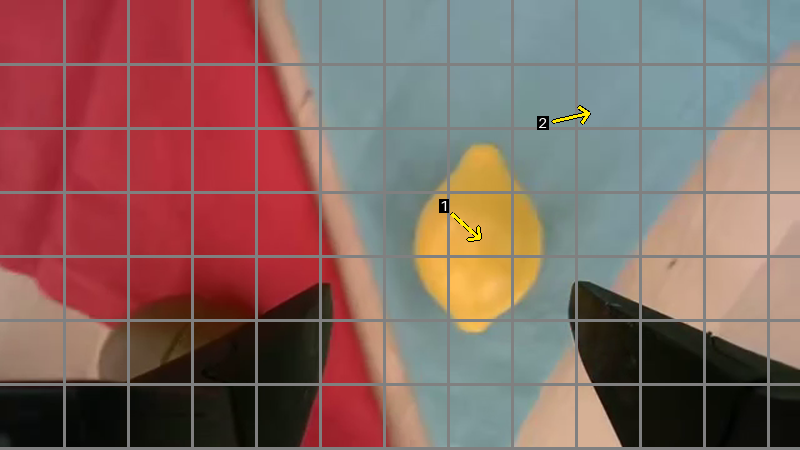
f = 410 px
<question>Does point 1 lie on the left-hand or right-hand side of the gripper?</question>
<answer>right</answer>
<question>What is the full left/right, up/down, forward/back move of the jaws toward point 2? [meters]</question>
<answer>right: 0.057, then up: 0.045, then forward: 0.055</answer>
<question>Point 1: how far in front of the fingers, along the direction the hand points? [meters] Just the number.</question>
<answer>0.023</answer>
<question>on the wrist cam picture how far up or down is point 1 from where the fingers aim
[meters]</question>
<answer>up: 0.009</answer>
